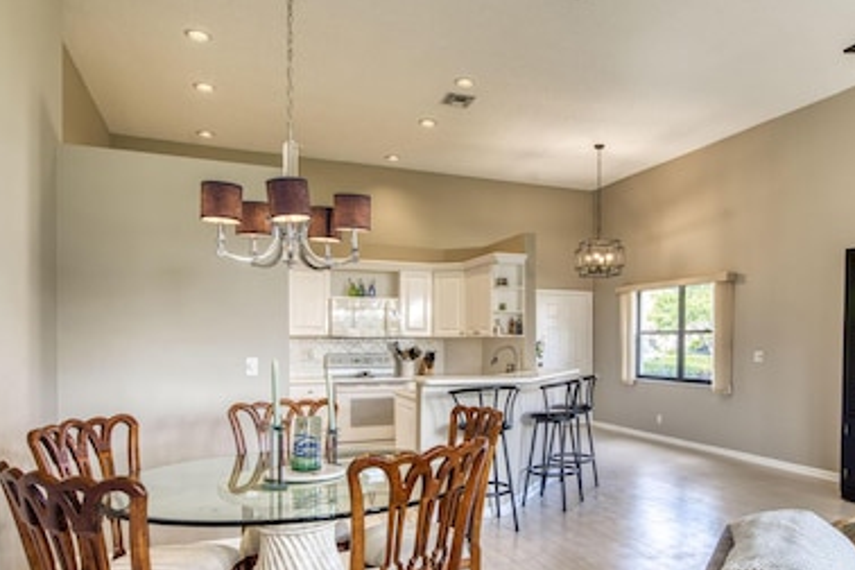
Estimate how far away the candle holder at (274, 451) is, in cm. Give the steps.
Opposite edges: (278, 422), (275, 488)
Actual size ≈ 25.7 cm
Size in pixels = √((278 − 275)² + (488 − 422)²) = 66 px
Focal length ≈ 630 px
Distance from the camera = focal length × actual size / size in pixels = 630 × 25.7 / 66 = 245.3 cm
